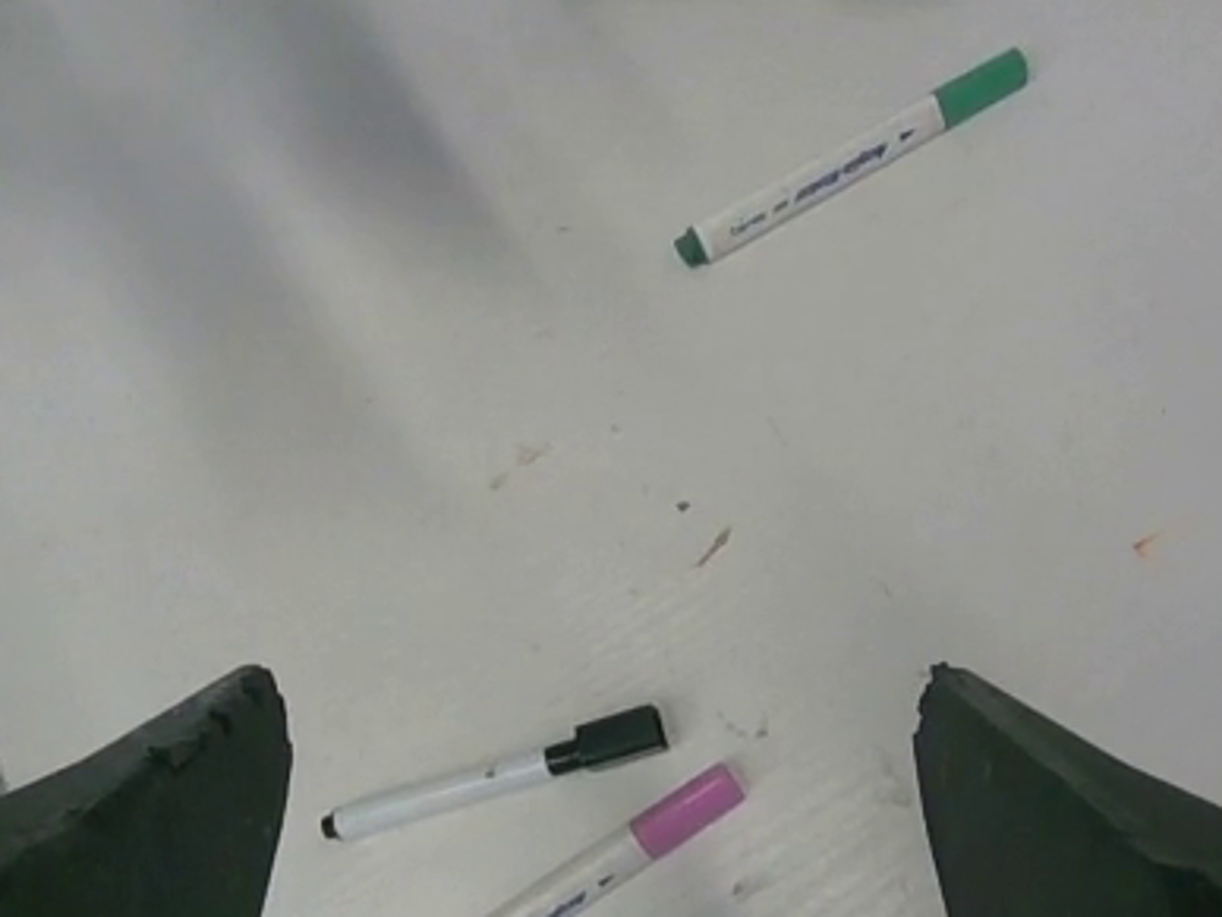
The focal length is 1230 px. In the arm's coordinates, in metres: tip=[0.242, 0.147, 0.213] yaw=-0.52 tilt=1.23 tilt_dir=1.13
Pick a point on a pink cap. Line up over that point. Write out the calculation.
Pink cap: pixel (713, 792)
Going straight down, the gripper lands at: (786, 854)
Error right in the picture ≈ -0.018 m
Error up in the picture ≈ 0.016 m
Picture right, in the arm's axes = (cos(yaw), sin(yaw)) = (cos(-0.52), sin(-0.52)) = (0.868, -0.497)
Picture up, in the arm's axes = (-sin(yaw), cos(yaw)) = (0.497, 0.868)
Move = error right × picture right + error up × picture up = -0.018 × (0.868, -0.497) + 0.016 × (0.497, 0.868) = (-0.008, 0.023) m
Goal = tip + move = (0.242, 0.147) + (-0.008, 0.023) = (0.234, 0.170) m
Distance to move = √((-0.008)² + 0.023²) = 0.024 m
Lined up already (within 0.02 m)? 0.024 ≥ 0.02, so no
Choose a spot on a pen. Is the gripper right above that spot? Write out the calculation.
Pen: pixel (662, 827)
Going straight down, the gripper lands at: (786, 854)
Error right in the picture ≈ -0.032 m
Error up in the picture ≈ 0.007 m
Picture right, in the arm's axes = (cos(yaw), sin(yaw)) = (cos(-0.52), sin(-0.52)) = (0.868, -0.497)
Picture up, in the arm's axes = (-sin(yaw), cos(yaw)) = (0.497, 0.868)
Move = error right × picture right + error up × picture up = -0.032 × (0.868, -0.497) + 0.007 × (0.497, 0.868) = (-0.024, 0.022) m
Goal = tip + move = (0.242, 0.147) + (-0.024, 0.022) = (0.218, 0.169) m
Distance to move = √((-0.024)² + 0.022²) = 0.033 m
Lined up (within 0.02 m)? 0.033 ≥ 0.02, so no
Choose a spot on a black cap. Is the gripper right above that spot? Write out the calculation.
Black cap: pixel (628, 732)
Going straight down, the gripper lands at: (786, 854)
Error right in the picture ≈ -0.041 m
Error up in the picture ≈ 0.033 m
Picture right, in the arm's axes = (cos(yaw), sin(yaw)) = (cos(-0.52), sin(-0.52)) = (0.868, -0.497)
Picture up, in the arm's axes = (-sin(yaw), cos(yaw)) = (0.497, 0.868)
Move = error right × picture right + error up × picture up = -0.041 × (0.868, -0.497) + 0.033 × (0.497, 0.868) = (-0.019, 0.049) m
Goal = tip + move = (0.242, 0.147) + (-0.019, 0.049) = (0.223, 0.196) m
Distance to move = √((-0.019)² + 0.049²) = 0.053 m
Lined up (within 0.02 m)? 0.053 ≥ 0.02, so no
